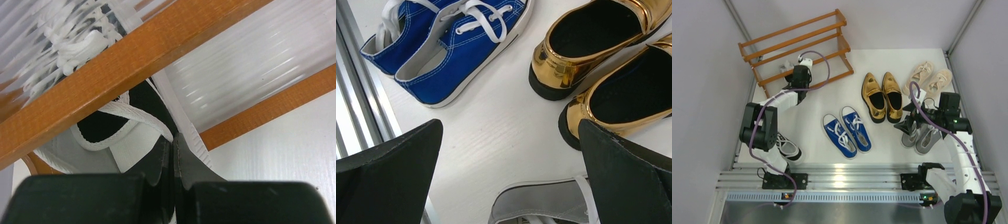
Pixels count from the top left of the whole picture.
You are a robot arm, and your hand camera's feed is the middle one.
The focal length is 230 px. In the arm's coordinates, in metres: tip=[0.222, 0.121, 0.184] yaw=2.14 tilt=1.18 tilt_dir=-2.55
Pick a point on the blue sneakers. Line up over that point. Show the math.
Blue sneakers: pixel (444, 28)
Where the gripper would land: (515, 148)
Gap right in the image ~ -0.092 m
Gap up in the image ~ 0.149 m
Image right, in the arm's axes = (cos(yaw), sin(yaw)) = (cos(2.14), sin(2.14)) = (-0.539, 0.842)
Image up, in the arm's axes = (-sin(yaw), cos(yaw)) = (-0.842, -0.539)
Move = gap right * image right + gap up * image up = -0.092 * (-0.539, 0.842) + 0.149 * (-0.842, -0.539) = (-0.076, -0.158) m
Goal = tip + move = (0.222, 0.121) + (-0.076, -0.158) = (0.146, -0.037) m
Length of the move = sqrt((-0.076)**2 + (-0.158)**2) = 0.175 m
Lined up before moving (within 0.02 m)? 0.175 >= 0.02, so no
